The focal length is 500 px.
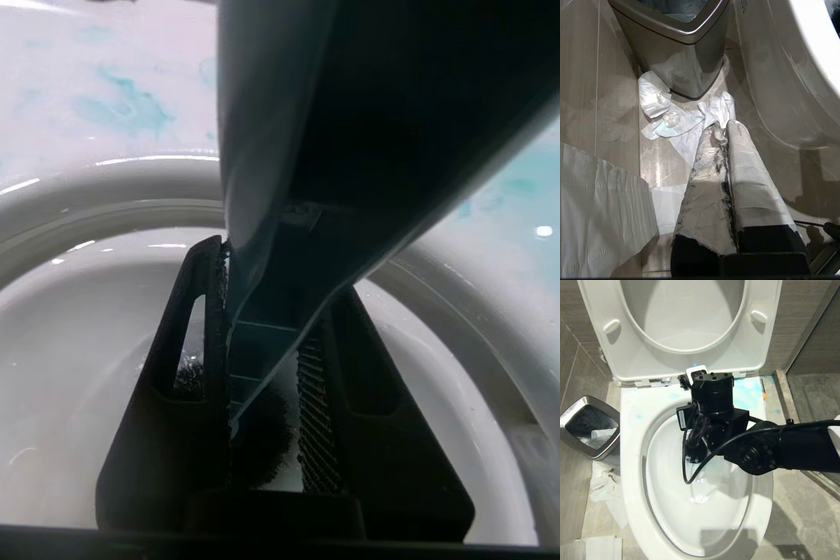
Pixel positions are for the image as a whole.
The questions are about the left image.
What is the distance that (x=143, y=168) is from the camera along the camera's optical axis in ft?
0.48

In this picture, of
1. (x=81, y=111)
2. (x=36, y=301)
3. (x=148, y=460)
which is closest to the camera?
(x=148, y=460)

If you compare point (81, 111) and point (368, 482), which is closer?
point (368, 482)

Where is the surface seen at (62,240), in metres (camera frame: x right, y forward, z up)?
(-0.080, 0.173, 0.015)

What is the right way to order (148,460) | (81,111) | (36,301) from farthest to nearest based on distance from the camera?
(36,301) > (81,111) > (148,460)

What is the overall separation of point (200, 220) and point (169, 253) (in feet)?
0.08

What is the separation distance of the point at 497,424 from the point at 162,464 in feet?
0.51

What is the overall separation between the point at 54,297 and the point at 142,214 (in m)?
0.06

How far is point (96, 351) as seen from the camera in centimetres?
23.6

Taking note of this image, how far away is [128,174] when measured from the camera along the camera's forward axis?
0.15 m

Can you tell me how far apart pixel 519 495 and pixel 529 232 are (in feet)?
0.33

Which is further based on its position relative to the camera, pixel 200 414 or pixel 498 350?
pixel 498 350

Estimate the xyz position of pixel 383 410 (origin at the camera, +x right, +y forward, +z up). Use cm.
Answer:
(1.6, 8.5, -2.1)

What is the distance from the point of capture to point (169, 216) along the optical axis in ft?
0.57

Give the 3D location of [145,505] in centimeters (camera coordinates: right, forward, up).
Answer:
(-1.8, 6.4, -3.0)

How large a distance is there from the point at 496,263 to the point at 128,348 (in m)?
0.17

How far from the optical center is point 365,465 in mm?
74

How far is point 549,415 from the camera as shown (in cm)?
16.4

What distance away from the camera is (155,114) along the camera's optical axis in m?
0.15

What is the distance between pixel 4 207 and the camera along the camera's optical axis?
0.15 metres

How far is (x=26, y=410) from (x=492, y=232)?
0.22 meters

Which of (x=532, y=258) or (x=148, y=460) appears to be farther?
(x=532, y=258)

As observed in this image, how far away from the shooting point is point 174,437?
0.07 m
